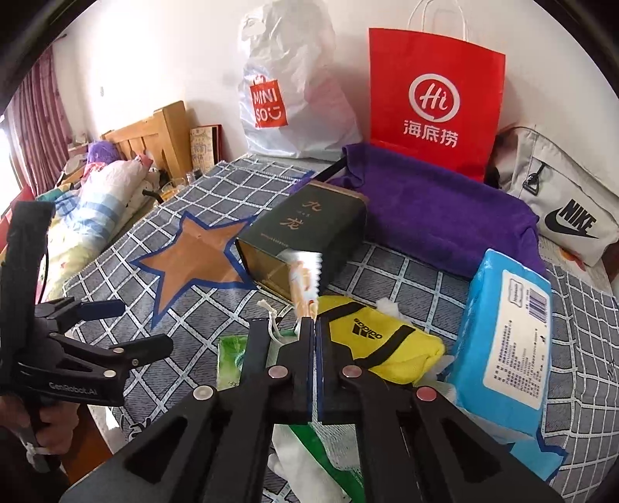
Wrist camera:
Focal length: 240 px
The camera sees the point at [190, 349] at a depth of 19.4 cm.
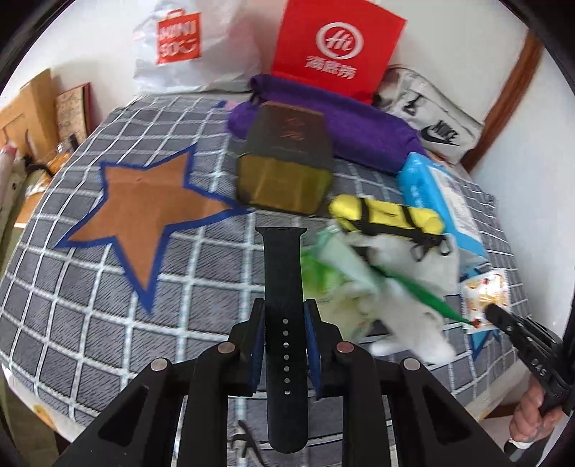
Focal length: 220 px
The camera sees the point at [333, 404] at a depth of 13.3 cm.
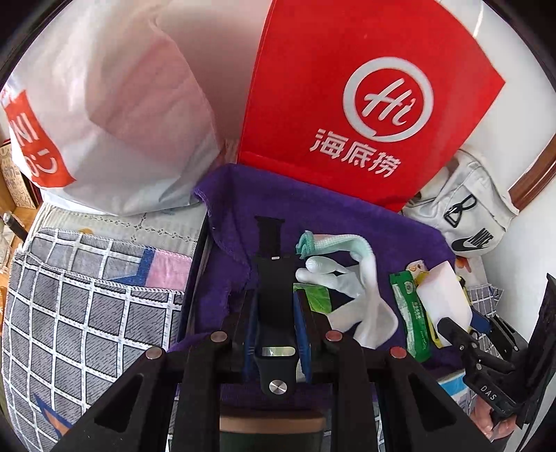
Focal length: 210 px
The camera sees the point at [115, 196] at a depth of 14.4 cm.
